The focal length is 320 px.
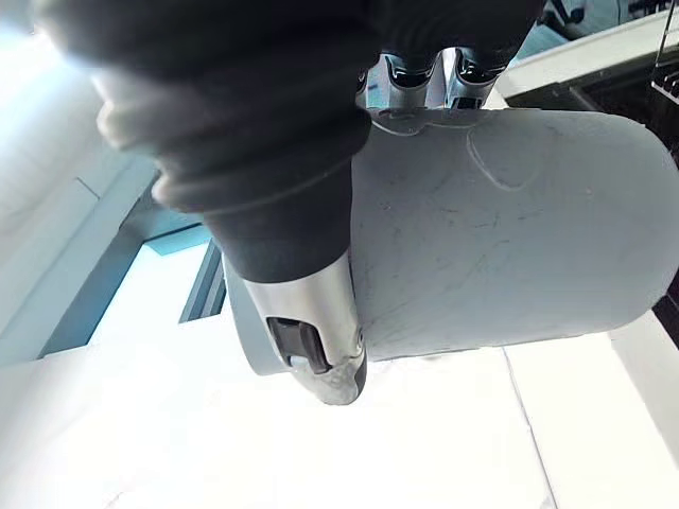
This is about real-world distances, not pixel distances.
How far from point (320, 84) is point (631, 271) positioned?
0.114 m

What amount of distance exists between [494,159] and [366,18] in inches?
2.47

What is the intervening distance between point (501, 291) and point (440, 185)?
3.7 cm

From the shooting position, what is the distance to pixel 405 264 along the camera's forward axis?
0.091 meters

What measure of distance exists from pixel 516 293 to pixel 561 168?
0.135 feet

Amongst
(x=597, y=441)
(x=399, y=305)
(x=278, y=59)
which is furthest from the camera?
(x=597, y=441)

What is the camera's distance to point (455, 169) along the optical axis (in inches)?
3.63

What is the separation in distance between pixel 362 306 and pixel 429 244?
0.026 meters

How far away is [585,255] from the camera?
0.099 m

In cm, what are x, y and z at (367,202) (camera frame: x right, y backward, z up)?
(1.0, -9.0, 1.9)

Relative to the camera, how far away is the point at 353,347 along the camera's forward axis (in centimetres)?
9.0

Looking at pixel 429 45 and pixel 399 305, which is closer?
pixel 429 45

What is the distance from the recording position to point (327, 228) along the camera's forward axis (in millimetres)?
68

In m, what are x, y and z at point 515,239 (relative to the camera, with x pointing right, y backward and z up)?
(0.054, -0.094, 0.008)

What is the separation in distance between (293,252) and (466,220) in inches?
2.09

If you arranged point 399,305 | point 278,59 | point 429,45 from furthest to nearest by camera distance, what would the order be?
point 399,305, point 429,45, point 278,59

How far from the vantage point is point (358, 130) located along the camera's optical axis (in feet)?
0.194

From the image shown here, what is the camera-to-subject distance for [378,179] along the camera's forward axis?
0.091 metres

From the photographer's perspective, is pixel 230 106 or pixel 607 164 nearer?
pixel 230 106

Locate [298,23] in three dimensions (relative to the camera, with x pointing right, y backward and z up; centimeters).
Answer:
(-0.4, -4.4, 3.4)

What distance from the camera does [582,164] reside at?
101mm

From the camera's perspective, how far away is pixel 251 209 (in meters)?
0.061
